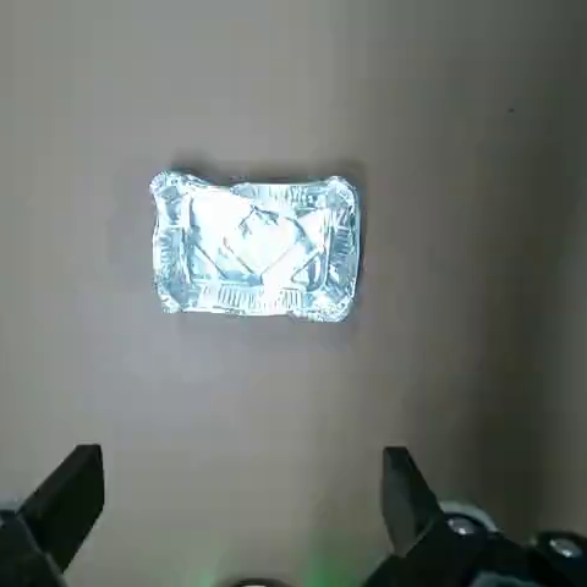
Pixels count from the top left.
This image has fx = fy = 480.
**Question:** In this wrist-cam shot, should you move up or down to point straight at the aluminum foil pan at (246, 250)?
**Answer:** up

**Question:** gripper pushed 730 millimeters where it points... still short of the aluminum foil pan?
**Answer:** nope

